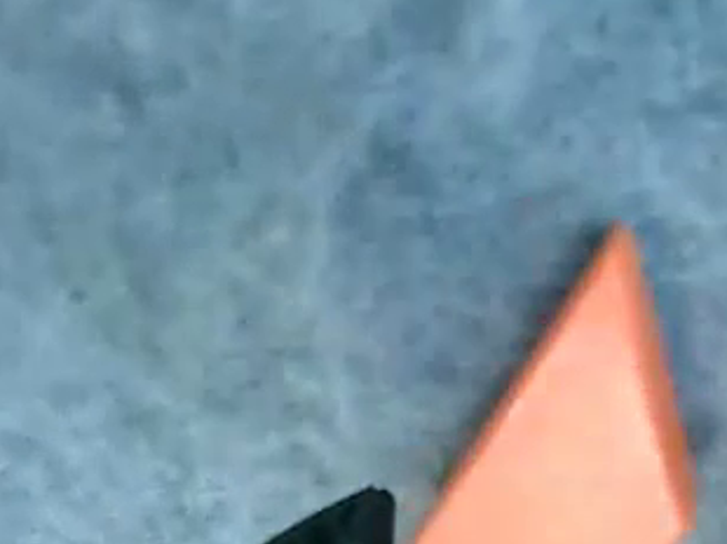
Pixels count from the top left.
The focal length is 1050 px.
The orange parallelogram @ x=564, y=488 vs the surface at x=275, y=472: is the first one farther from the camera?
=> No
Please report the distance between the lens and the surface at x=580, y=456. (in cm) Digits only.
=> 11.5
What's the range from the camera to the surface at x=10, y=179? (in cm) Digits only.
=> 13.8
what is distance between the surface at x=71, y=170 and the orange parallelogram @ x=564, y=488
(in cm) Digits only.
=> 7.1
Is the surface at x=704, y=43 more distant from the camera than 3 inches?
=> Yes
